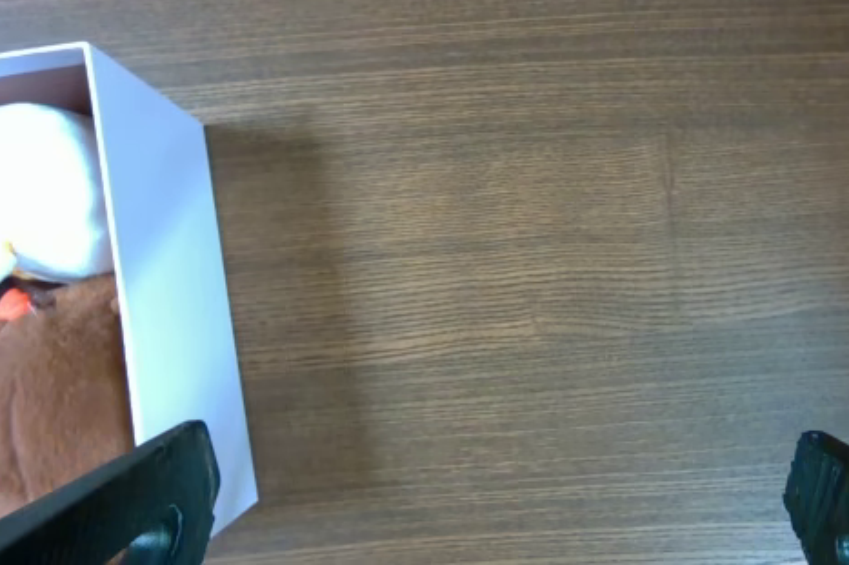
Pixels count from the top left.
Question: From the fingertips, how far forward (along the gripper axis) is the white toy at column 19, row 200 (centimetres)?
Answer: roughly 13.3 cm

Question: what's the side-to-side gap from the fingers to the white toy at column 19, row 200
I need it in centimetres.
Answer: 18.7 cm left

